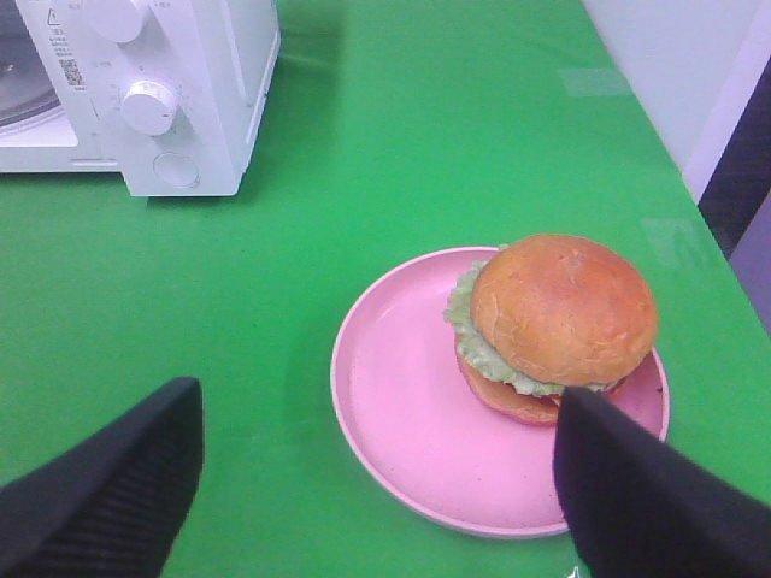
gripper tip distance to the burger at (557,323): 235 mm
